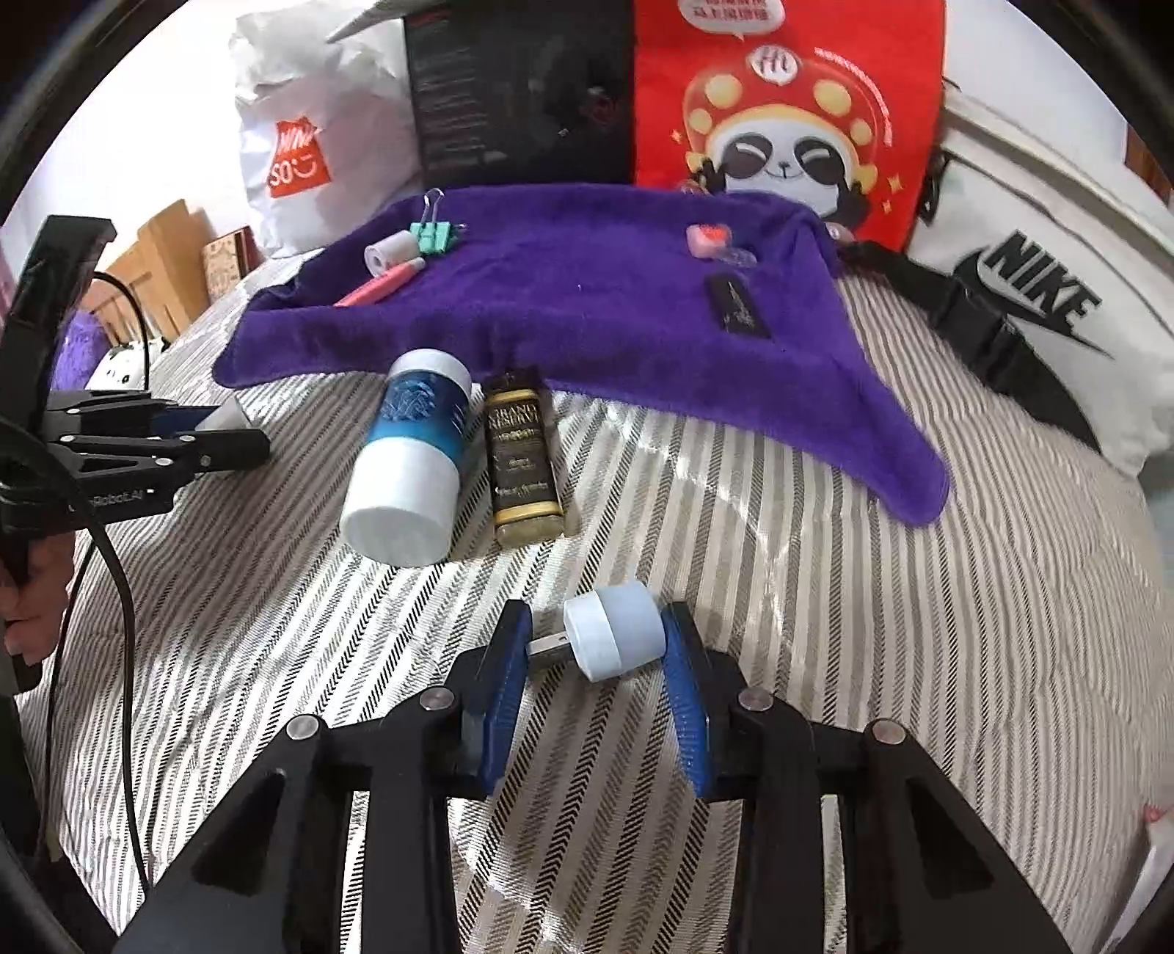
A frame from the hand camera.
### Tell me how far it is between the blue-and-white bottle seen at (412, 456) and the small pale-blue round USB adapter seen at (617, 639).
Measured in 3D, the distance from the blue-and-white bottle seen at (412, 456) to the small pale-blue round USB adapter is 8.0 centimeters.

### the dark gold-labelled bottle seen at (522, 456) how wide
From the image, the width of the dark gold-labelled bottle seen at (522, 456) is estimated at 2.2 centimeters.

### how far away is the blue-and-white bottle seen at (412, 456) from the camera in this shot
The estimated depth of the blue-and-white bottle seen at (412, 456) from the camera is 12.7 centimeters.

